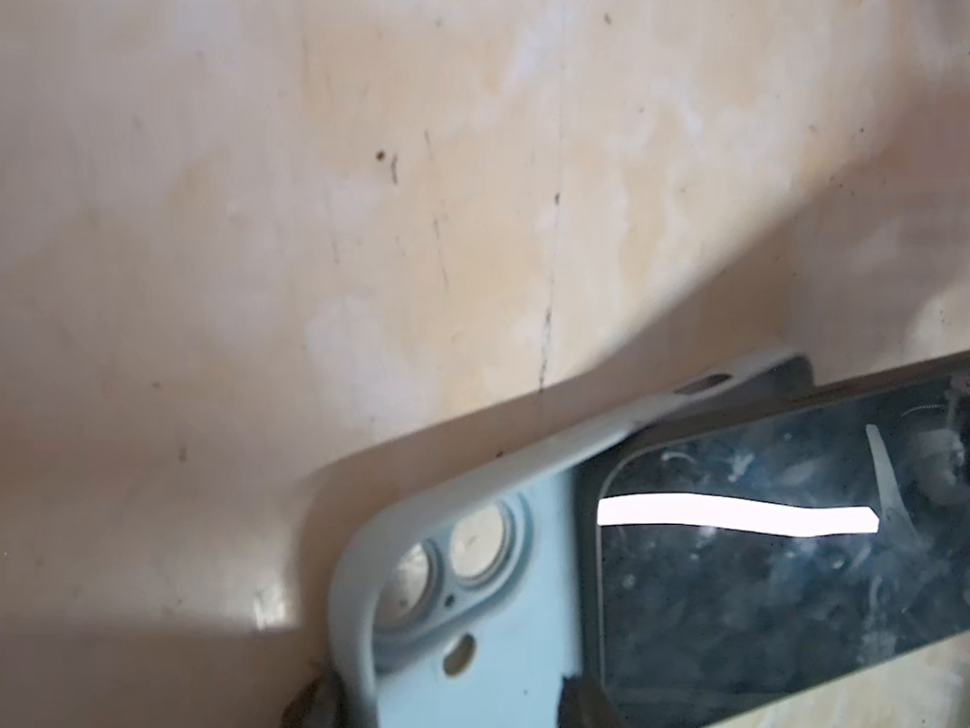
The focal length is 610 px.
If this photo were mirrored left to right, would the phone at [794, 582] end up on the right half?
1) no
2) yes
1
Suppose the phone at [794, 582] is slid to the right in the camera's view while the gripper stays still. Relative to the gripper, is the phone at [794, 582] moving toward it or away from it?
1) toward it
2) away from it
2
